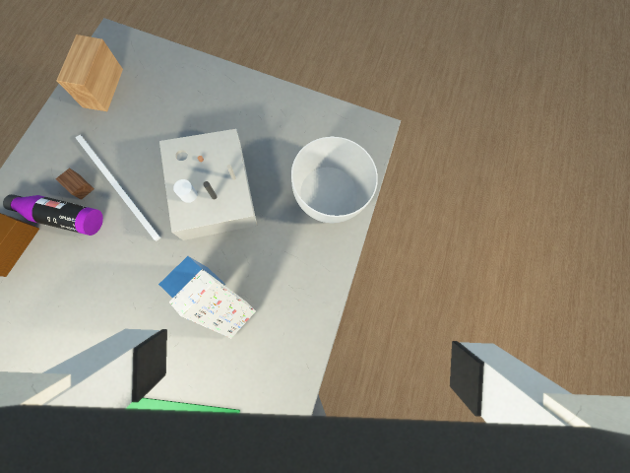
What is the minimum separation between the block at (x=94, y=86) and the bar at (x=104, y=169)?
0.067 metres
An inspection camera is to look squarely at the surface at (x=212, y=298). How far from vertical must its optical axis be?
68°
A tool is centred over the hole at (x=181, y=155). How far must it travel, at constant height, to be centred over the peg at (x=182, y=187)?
0.082 metres
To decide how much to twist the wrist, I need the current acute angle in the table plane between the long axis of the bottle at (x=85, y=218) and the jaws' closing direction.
11°
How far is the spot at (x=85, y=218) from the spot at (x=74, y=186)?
0.085 metres
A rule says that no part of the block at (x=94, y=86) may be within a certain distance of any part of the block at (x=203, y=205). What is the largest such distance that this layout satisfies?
0.176 metres
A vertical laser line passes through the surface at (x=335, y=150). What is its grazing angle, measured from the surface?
9°
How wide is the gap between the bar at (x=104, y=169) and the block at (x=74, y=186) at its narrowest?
0.032 metres
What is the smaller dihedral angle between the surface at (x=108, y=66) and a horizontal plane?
90°
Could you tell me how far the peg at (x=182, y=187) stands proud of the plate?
0.034 metres
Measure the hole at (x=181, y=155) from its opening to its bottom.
0.008 metres
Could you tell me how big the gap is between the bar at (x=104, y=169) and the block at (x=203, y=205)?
0.040 metres
